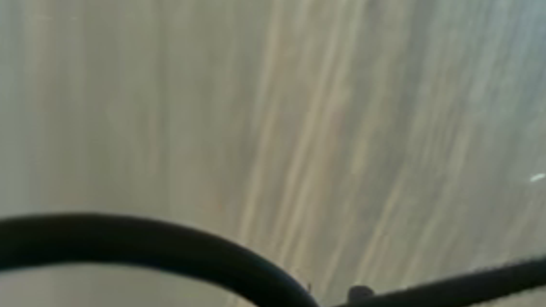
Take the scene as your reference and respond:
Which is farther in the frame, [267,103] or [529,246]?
[267,103]

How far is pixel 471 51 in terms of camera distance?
205 millimetres

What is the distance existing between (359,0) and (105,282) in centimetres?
46.0

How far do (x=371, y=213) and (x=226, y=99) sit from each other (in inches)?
4.40

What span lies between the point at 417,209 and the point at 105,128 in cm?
31.9

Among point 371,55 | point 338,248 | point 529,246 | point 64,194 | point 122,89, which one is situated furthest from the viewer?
point 64,194

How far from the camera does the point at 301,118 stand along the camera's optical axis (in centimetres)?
29.3

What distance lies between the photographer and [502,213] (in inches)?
8.49

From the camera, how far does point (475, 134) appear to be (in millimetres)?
214

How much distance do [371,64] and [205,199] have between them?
184mm

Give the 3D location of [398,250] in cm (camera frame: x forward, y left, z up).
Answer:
(26.6, -5.3, -4.0)

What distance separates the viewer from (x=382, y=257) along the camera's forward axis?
0.276 meters

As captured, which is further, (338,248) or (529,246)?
(338,248)

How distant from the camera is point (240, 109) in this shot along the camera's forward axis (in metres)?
0.335

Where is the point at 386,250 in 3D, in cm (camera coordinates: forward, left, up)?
(27.3, -5.0, -4.1)

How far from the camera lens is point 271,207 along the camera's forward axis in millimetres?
338

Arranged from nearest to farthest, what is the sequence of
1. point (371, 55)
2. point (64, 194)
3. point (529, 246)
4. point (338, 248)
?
1. point (529, 246)
2. point (371, 55)
3. point (338, 248)
4. point (64, 194)

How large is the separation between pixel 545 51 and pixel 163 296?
389mm

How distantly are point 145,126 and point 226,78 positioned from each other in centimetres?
12.2

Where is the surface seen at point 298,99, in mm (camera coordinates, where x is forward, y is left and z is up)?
(291, -12, 25)

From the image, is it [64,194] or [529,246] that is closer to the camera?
[529,246]

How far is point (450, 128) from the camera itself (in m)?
0.222

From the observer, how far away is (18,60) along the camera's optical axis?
0.655 metres
